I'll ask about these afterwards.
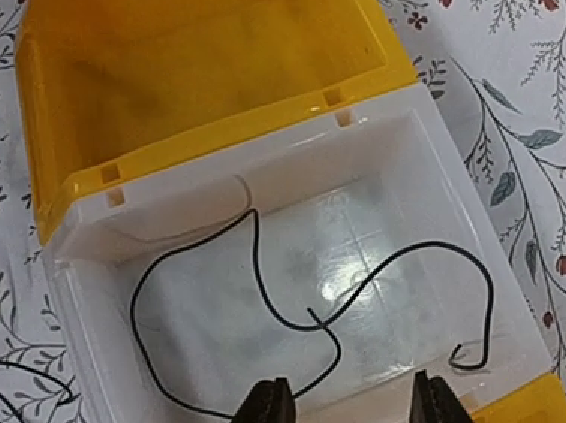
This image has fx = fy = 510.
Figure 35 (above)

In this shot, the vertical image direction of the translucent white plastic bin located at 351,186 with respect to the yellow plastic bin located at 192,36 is down.
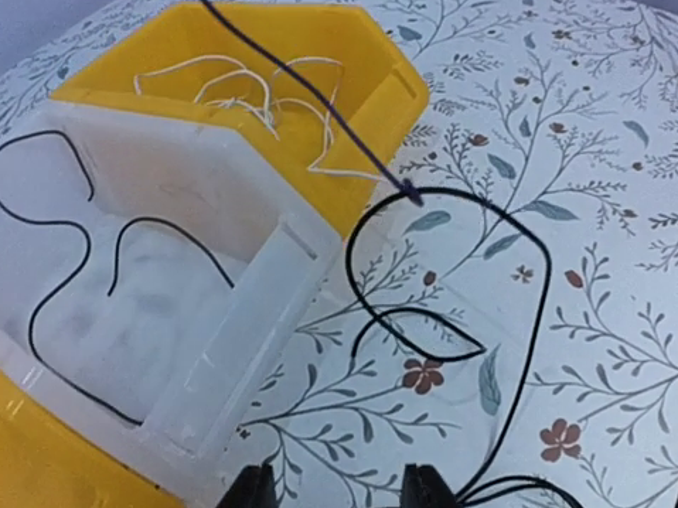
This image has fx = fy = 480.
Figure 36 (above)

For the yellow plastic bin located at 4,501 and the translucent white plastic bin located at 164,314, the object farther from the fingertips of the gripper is the yellow plastic bin.
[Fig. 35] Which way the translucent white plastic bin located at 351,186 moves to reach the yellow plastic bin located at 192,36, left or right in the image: left.
